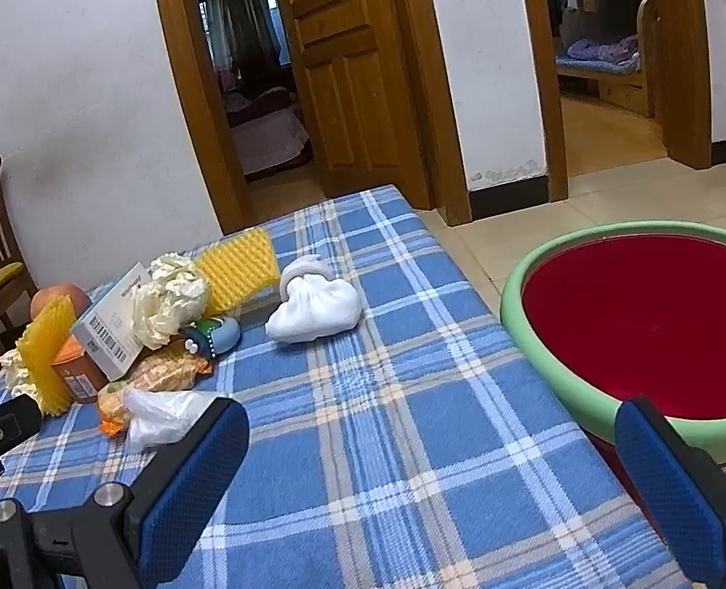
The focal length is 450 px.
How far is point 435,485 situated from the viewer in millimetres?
184

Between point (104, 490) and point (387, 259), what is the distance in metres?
0.33

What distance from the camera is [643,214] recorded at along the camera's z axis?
1.45 metres

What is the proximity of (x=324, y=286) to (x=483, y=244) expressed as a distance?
135.7 centimetres

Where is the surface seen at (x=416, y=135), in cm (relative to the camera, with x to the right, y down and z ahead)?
(21.8, -67.6, 180.1)

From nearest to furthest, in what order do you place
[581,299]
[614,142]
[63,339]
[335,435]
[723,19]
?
[335,435] < [63,339] < [581,299] < [723,19] < [614,142]

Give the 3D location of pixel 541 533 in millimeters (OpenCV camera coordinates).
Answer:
(67, 96, 148)

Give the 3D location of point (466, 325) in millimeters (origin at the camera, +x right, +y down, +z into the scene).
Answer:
(65, 20, 275)

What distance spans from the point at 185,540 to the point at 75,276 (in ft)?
6.92

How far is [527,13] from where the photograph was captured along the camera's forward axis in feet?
4.44

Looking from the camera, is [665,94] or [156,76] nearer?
[156,76]

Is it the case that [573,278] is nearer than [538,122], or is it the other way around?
[573,278]

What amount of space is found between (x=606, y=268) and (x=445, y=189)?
1390mm

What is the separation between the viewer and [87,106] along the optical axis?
55.22 inches

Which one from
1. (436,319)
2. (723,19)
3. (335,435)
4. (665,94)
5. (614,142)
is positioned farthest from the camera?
(614,142)

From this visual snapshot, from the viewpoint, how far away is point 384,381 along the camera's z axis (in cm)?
25.4

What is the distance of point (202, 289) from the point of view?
0.991ft

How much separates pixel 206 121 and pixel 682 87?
2.19 meters

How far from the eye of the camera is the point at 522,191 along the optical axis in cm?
170.9

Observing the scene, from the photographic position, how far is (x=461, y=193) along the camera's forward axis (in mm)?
1702

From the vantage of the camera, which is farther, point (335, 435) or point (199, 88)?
point (199, 88)

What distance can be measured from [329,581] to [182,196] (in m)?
1.71

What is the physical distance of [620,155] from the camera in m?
2.05
